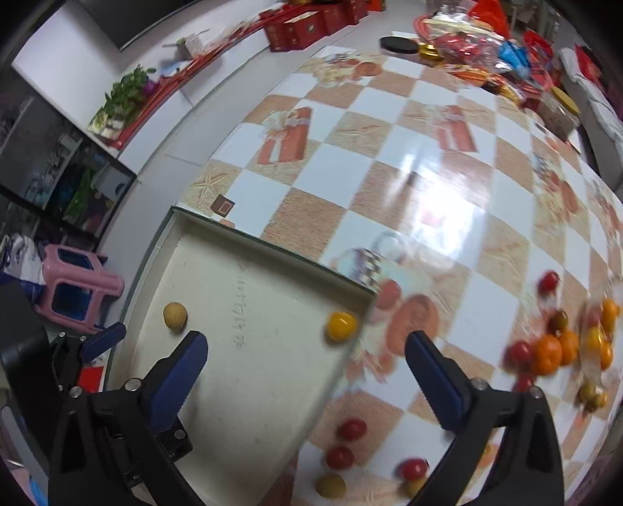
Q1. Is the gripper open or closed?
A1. The gripper is open.

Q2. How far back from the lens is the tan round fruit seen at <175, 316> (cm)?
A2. That's 19.0 centimeters.

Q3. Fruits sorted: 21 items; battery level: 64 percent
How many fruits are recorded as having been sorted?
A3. 21 items

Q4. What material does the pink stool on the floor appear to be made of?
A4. The pink stool appears to be made of plastic.

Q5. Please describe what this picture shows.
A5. A robotic gripper is positioned over a shallow box and a table with a checked covering, on which small red, orange, yellow and brown fruits are scattered, in a cluttered indoor room.

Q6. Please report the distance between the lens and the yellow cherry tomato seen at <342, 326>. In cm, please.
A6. 16.6 centimeters from the camera.

